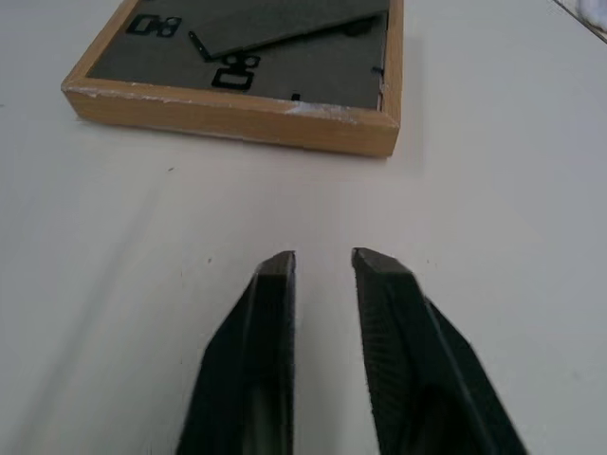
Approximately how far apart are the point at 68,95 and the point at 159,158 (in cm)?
5.1

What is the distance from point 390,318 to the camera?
0.067 m

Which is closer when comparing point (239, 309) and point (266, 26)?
point (239, 309)

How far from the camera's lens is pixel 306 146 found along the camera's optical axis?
0.184 meters

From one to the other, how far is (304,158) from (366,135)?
3.5 cm

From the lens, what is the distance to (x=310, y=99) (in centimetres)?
17.5

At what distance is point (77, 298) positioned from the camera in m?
0.147

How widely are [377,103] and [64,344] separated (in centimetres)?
16.6

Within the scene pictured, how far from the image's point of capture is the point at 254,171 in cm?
18.6

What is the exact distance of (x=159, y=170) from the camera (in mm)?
184

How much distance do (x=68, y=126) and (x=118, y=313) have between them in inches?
4.53

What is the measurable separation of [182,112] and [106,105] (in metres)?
0.039

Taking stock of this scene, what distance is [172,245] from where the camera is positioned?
162 mm

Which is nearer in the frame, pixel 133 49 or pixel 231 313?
pixel 231 313

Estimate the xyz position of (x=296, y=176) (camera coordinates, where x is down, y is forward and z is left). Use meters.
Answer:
(-0.025, 0.185, 0.001)

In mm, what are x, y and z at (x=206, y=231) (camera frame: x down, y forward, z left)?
(2, 166, 41)

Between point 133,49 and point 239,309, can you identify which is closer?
point 239,309

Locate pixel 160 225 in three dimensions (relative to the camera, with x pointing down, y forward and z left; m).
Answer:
(-0.001, 0.167, 0.061)

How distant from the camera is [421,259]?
0.526 ft

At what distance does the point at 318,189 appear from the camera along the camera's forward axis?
181 millimetres

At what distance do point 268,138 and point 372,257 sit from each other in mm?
113
